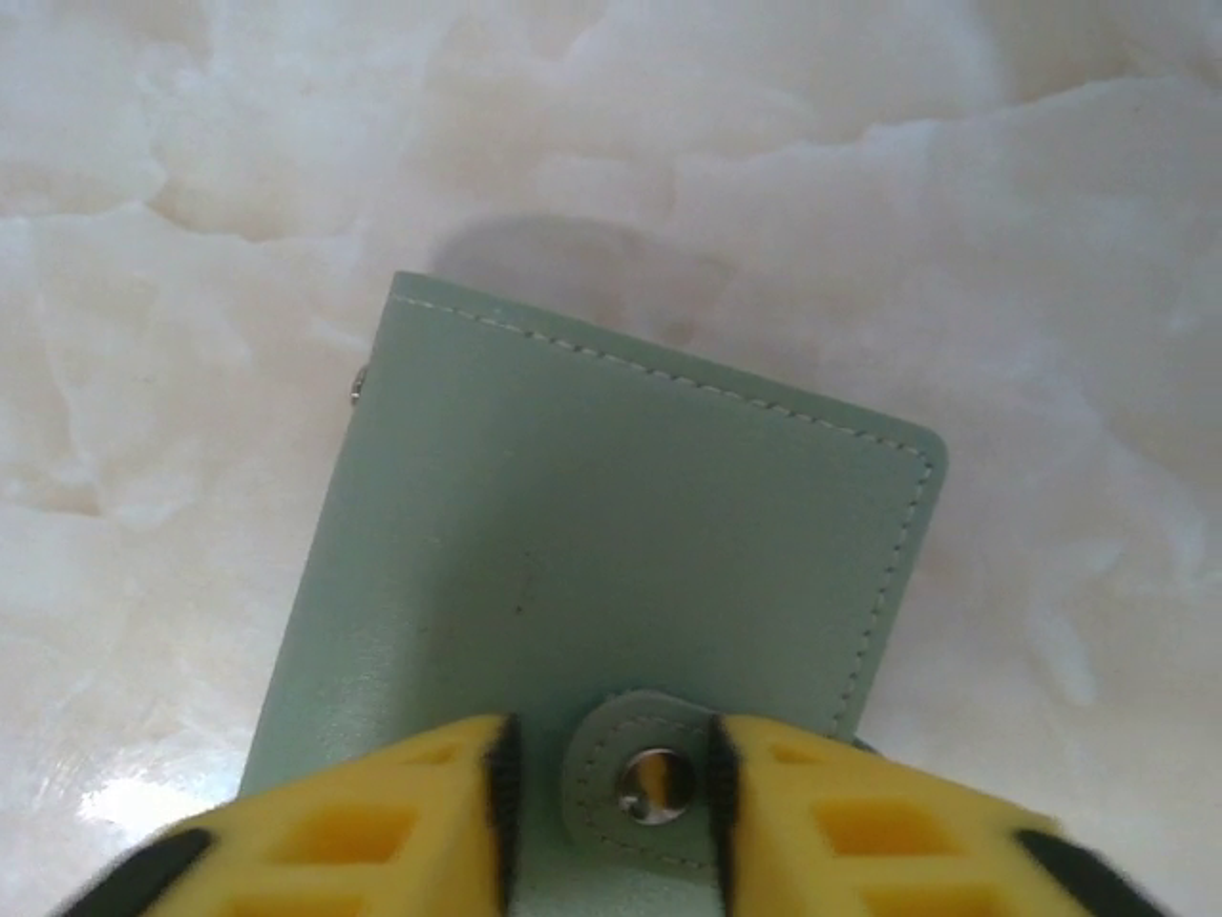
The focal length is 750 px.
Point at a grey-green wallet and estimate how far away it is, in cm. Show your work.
Position in the image: (604, 535)
Edge pixels: (313, 544), (859, 712)
Size in the image = sqrt((859 - 313)^2 + (712 - 544)^2) = 571 px
Actual size: about 7.0 cm
Distance = focal length * actual size / size in the image = 750 * 7.0 / 571 = 9.2 cm
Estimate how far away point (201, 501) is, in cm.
10.8
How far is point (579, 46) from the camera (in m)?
0.105
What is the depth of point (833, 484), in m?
0.090
